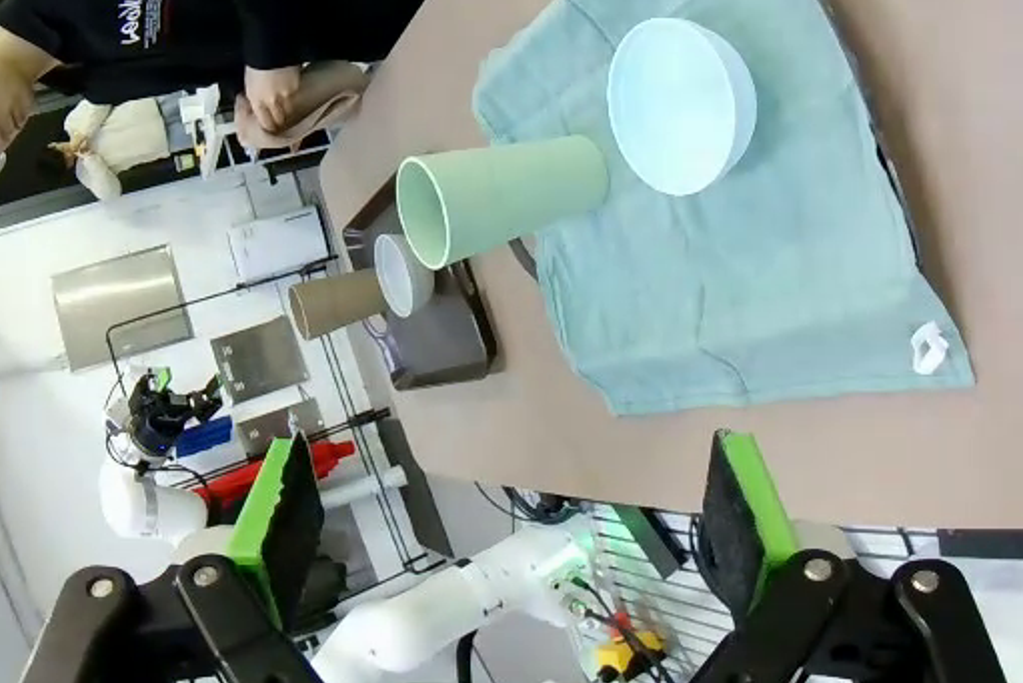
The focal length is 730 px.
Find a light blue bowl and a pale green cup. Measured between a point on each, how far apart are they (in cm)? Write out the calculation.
Light blue bowl: pixel (679, 89), depth ≈ 44.9 cm
Pale green cup: pixel (465, 203), depth ≈ 51.9 cm
Difference across the image ≈ 15.6 cm
Depth difference = 51.9 − 44.9 = 7.0 cm
Straight-line distance = √(difference across the image² + depth difference²) = √(15.6² + 7.0²) = 17.1 cm
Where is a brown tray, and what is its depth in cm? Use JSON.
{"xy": [439, 345], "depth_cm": 101.8}
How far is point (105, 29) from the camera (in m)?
0.801
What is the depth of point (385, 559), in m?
4.854
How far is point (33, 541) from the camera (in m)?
3.902
